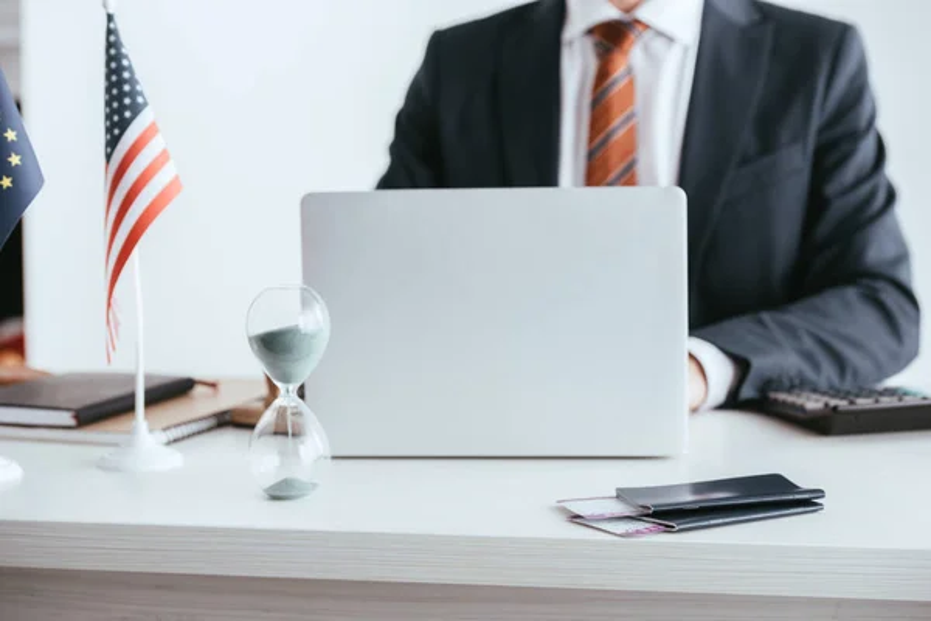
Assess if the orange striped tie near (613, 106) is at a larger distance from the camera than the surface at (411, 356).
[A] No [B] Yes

[B]

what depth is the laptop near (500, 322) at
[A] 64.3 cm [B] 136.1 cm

[B]

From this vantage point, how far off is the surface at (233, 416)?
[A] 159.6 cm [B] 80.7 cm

[A]

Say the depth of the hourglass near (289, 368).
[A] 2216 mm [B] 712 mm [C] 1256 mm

[C]

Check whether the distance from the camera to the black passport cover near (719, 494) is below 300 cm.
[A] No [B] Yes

[B]

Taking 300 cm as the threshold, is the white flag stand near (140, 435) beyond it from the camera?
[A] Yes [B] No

[B]

